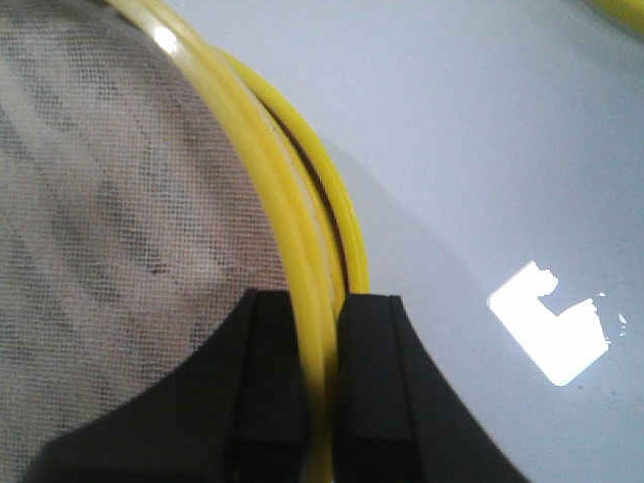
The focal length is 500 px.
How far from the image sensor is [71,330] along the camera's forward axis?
0.156 metres

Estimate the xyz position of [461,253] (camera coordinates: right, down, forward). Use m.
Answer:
(0.065, 0.006, 0.234)

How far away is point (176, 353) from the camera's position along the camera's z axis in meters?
0.149

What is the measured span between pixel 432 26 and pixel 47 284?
20.1 cm

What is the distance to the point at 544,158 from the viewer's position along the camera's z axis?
236mm

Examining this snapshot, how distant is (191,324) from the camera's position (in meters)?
0.150

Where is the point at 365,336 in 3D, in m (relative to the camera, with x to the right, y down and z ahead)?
(0.008, 0.018, 0.098)

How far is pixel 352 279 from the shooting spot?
16.3 centimetres

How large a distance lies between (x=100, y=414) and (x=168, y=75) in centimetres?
10.1

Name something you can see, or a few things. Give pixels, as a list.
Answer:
- mesh liner (109,200)

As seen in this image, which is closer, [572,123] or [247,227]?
[247,227]

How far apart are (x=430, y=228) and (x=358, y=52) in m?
0.092

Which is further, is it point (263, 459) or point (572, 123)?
point (572, 123)

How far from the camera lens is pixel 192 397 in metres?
0.076

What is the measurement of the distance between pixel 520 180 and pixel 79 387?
0.199m

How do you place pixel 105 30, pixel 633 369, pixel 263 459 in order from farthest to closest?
pixel 633 369 > pixel 105 30 > pixel 263 459

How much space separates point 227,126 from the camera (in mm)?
96

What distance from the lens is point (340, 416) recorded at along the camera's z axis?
8.2 cm
